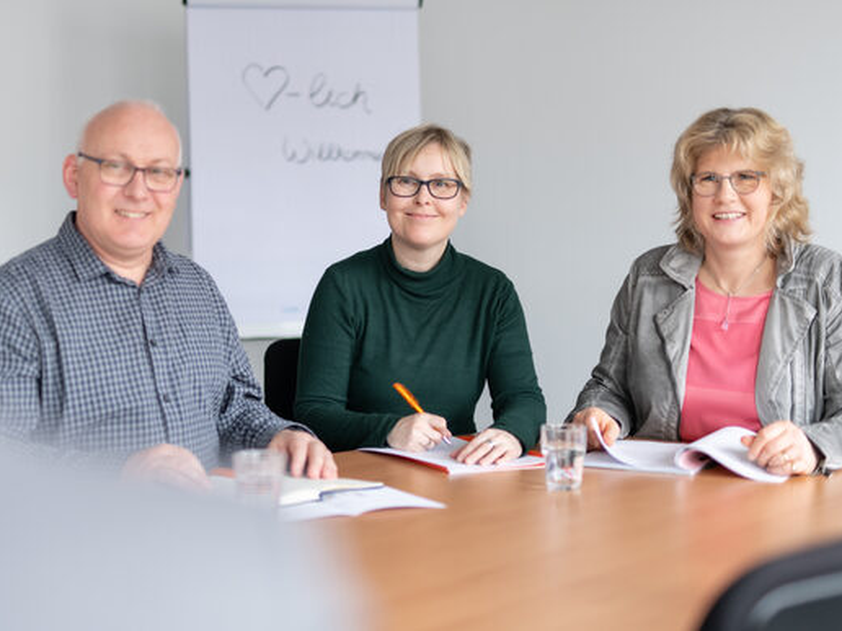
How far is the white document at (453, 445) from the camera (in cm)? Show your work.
Endpoints: (376, 454), (538, 455)
Real span ≈ 29.8 cm
Apparent span = √((538 - 376)² + (455 - 454)²) = 162 px
Focal length ≈ 1040 px
Depth = focal length × real span / apparent span = 1040 × 29.8 / 162 = 191.3 cm
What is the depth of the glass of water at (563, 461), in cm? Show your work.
Endpoints: (563, 423), (563, 491)
Real span ≈ 11.0 cm
Apparent span = 491 - 423 = 68 px
Depth = focal length × real span / apparent span = 1040 × 11.0 / 68 = 168.2 cm
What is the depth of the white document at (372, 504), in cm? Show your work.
Endpoints: (281, 516), (440, 502)
Real span ≈ 23.1 cm
Apparent span = √((440 - 281)² + (516 - 502)²) = 160 px
Depth = focal length × real span / apparent span = 1040 × 23.1 / 160 = 150.2 cm
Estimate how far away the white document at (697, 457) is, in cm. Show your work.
Endpoints: (587, 462), (786, 480)
Real span ≈ 36.0 cm
Apparent span = √((786 - 587)² + (480 - 462)²) = 200 px
Depth = focal length × real span / apparent span = 1040 × 36.0 / 200 = 187.2 cm
